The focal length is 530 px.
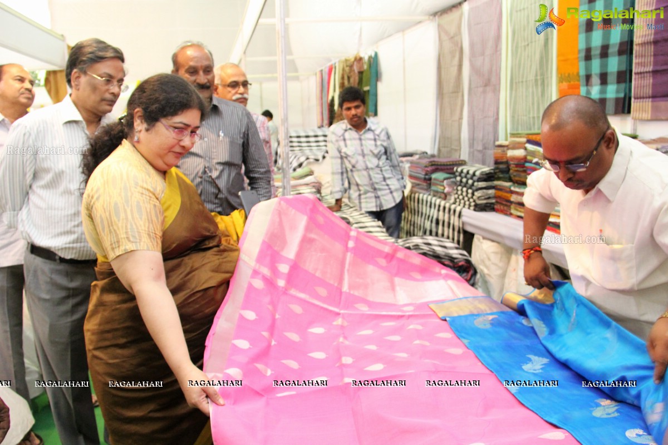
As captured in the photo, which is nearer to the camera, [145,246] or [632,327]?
[145,246]

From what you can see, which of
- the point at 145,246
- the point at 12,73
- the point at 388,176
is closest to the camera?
the point at 145,246

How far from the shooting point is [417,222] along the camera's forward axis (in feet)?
16.2

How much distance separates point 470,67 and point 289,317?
3.51m

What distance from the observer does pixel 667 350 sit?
128 centimetres

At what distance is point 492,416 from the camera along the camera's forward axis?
4.41ft

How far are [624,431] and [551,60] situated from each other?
9.35 ft

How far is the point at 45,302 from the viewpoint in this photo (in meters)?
2.11

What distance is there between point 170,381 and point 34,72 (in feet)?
7.96

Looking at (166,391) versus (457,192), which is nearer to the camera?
(166,391)

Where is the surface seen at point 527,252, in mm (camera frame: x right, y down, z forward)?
(765, 120, 2090)

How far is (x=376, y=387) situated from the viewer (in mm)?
1487

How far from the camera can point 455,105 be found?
16.1 ft

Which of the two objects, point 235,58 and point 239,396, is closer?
point 239,396

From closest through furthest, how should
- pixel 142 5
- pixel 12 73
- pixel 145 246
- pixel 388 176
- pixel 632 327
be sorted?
pixel 145 246 < pixel 632 327 < pixel 12 73 < pixel 142 5 < pixel 388 176

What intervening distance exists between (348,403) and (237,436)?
34 cm

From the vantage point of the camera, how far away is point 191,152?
2.45 meters

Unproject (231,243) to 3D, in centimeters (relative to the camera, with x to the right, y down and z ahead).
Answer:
(-37, 8, 193)

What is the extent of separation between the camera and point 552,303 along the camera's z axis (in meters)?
1.94

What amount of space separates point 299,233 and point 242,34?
8.78 feet

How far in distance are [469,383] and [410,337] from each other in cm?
34

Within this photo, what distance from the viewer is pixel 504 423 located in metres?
1.30

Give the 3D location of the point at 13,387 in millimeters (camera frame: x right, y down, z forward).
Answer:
(-1566, 805, 2586)
